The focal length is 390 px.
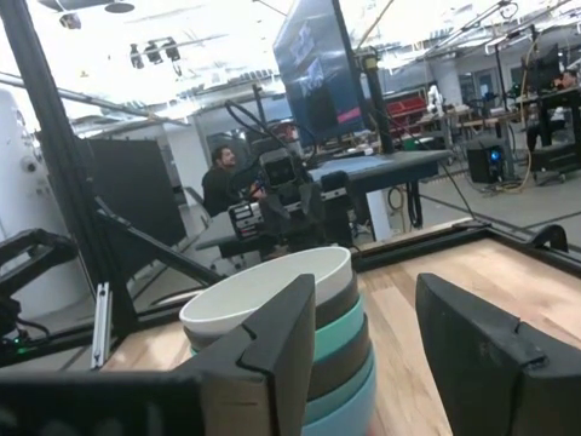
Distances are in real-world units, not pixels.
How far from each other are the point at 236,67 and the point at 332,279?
5.209m

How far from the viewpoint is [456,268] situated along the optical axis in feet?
2.152

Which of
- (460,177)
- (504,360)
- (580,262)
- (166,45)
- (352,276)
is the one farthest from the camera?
(460,177)

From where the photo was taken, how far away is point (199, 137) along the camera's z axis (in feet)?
17.226

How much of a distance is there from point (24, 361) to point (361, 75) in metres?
0.943

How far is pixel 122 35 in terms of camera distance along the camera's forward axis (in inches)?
189.17

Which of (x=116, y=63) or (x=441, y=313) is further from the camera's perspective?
(x=116, y=63)

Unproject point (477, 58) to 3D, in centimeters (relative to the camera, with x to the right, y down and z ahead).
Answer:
(260.4, -221.7, 523.6)

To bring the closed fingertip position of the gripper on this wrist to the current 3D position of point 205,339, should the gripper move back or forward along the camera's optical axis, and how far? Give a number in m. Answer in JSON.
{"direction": "forward", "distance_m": 0.184}

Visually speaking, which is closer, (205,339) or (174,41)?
(205,339)

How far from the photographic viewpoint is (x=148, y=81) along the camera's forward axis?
16.361 feet

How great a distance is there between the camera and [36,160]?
4080 mm

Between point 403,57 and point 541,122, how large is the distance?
1936 mm

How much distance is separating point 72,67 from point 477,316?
5633 mm

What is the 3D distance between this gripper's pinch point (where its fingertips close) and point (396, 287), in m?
0.576

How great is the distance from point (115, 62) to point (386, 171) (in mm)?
4756

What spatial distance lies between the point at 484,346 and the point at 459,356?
0.039 feet

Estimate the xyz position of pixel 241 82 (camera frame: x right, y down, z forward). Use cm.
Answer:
(-60.6, -171.4, 508.8)

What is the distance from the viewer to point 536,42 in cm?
430.7

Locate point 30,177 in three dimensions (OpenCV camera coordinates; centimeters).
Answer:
(-247.7, -38.9, 401.3)

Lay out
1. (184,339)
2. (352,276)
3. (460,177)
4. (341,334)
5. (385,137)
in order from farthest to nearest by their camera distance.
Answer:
(460,177) > (385,137) > (184,339) > (352,276) > (341,334)

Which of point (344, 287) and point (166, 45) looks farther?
point (166, 45)

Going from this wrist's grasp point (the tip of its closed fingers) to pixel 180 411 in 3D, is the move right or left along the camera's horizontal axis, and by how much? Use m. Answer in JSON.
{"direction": "left", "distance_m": 0.031}

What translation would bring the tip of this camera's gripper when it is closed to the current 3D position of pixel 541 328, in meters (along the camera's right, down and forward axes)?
(0.269, 0.109, 0.318)

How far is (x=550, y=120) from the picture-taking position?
433.0 cm

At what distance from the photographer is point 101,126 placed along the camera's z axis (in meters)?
5.025

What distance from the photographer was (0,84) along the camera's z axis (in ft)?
12.843
